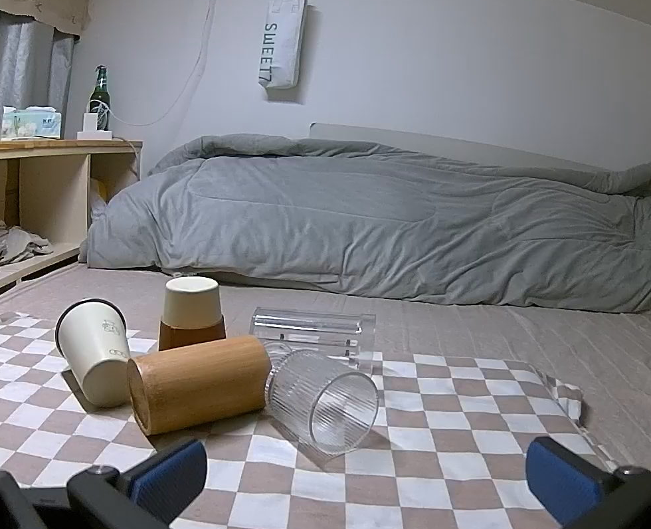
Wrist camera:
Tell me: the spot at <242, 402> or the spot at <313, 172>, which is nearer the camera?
The spot at <242, 402>.
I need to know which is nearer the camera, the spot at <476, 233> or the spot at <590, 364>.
The spot at <590, 364>.
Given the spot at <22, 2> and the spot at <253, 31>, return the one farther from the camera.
The spot at <253, 31>.
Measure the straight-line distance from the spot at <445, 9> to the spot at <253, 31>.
0.60 m.
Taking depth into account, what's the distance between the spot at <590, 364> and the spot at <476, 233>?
0.51 m.
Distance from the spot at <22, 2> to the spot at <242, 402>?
1.39 m.
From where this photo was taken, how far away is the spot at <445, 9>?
1.39 m.
